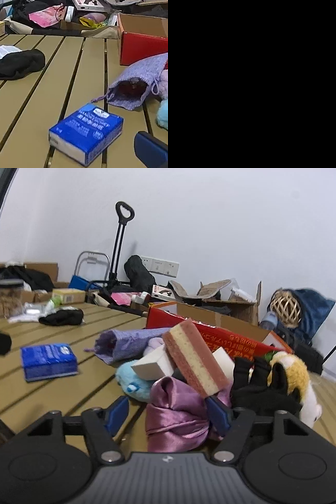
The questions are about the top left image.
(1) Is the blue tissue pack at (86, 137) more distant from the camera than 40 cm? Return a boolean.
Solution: false
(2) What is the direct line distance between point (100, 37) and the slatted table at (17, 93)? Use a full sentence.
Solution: The straight-line distance between point (100, 37) and the slatted table at (17, 93) is 40.0 cm.
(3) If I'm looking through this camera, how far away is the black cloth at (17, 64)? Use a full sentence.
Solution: Looking through the camera, the black cloth at (17, 64) is about 40.7 cm away.
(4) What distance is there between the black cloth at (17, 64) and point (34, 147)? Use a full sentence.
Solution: Point (34, 147) lies at a distance from the black cloth at (17, 64) of about 20.5 cm.
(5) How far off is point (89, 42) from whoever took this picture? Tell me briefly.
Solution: The distance between the lens and point (89, 42) is 61.4 cm.
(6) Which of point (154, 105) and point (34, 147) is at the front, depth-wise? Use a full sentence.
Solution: Of point (154, 105) and point (34, 147), the shallower in depth is point (34, 147).
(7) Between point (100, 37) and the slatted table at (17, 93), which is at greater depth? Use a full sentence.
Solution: Checking point (100, 37) against the slatted table at (17, 93), the farther from the camera turns out to be point (100, 37).
